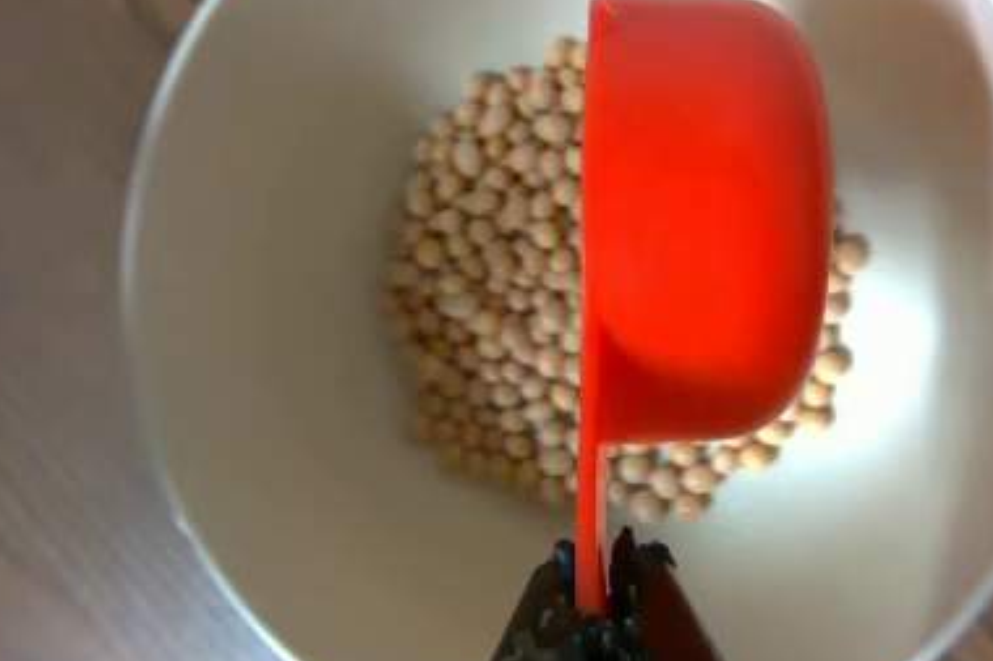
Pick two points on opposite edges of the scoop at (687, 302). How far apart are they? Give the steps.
Physical size ~ 2.7 cm
Endpoints: (584, 301), (822, 305)
Apparent size = sqrt((822 - 584)**2 + (305 - 301)**2) = 238 px
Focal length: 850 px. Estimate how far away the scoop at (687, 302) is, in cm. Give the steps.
Distance = focal length * physical size / apparent size = 850 * 2.7 / 238 = 9.6 cm
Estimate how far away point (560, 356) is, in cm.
20.1
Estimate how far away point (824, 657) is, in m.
0.14
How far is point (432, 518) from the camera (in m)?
0.20
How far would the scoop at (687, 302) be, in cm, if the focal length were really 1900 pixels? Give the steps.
Distance = focal length * physical size / apparent size = 1900 * 2.7 / 238 = 21.6 cm
